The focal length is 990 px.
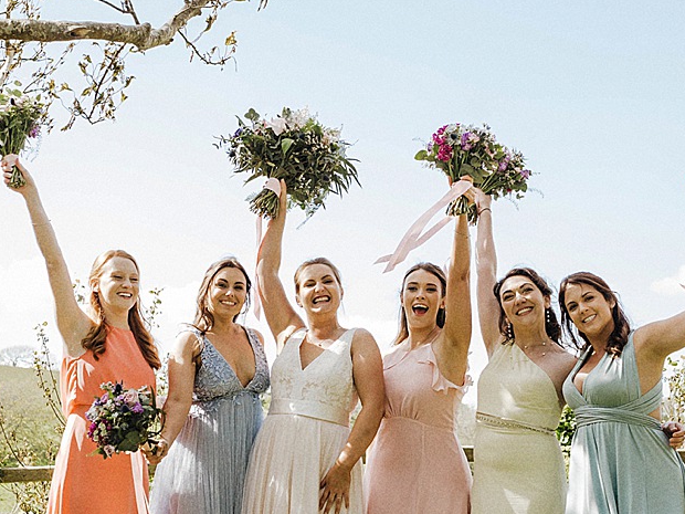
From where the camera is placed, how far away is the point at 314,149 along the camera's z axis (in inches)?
234

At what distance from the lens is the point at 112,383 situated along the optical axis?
5276mm

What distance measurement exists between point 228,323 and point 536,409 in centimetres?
180

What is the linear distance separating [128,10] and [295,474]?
2598mm

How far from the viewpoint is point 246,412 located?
5674mm

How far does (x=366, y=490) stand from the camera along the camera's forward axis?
18.1 ft

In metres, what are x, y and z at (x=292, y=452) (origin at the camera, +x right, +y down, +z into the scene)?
(-0.28, 1.07, 5.37)

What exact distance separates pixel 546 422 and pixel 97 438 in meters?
2.39

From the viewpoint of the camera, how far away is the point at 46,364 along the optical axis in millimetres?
11766

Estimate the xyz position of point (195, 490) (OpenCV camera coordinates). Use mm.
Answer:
(-833, 1310, 5503)

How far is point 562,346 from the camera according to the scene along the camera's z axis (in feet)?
18.4

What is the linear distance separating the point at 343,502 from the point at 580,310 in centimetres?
166

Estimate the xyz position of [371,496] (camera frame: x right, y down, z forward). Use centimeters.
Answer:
(16, 133, 546)

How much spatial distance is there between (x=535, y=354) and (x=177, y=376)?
2.01m

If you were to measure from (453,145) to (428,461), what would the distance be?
1784mm

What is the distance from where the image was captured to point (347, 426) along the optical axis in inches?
217

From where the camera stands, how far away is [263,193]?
599 cm

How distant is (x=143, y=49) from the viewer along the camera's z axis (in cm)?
504
